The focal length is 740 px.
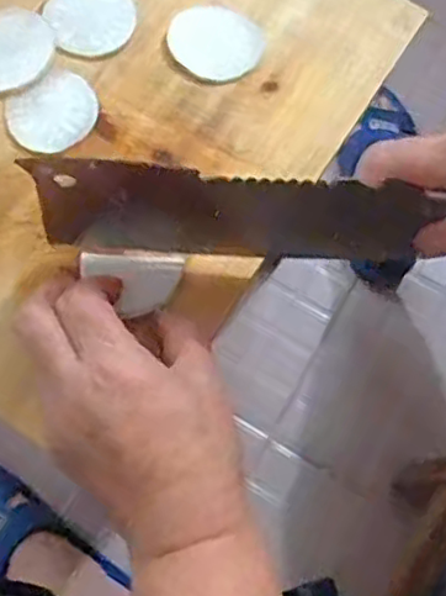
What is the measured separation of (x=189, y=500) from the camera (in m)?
0.318

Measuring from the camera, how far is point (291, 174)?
42.9cm

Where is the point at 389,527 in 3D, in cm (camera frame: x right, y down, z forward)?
(17.3, 23.6, 80.0)

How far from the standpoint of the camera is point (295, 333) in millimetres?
851

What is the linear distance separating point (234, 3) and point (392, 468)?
0.542 m

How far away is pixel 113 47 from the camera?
17.43 inches

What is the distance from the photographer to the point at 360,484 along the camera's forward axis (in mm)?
813

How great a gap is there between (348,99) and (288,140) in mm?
45

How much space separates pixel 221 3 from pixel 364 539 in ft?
1.860

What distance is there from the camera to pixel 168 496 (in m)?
0.320

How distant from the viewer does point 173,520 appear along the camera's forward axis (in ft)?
1.048

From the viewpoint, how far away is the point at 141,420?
0.323 m

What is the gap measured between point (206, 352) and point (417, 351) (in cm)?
53.5

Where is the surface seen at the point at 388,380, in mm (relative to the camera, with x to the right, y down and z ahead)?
(184, 90, 846)

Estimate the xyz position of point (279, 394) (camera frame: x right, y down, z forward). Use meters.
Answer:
(0.061, 0.105, 0.836)

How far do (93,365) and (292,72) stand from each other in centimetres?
23.0

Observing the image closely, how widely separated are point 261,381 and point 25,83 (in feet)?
1.593

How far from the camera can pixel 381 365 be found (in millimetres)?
849
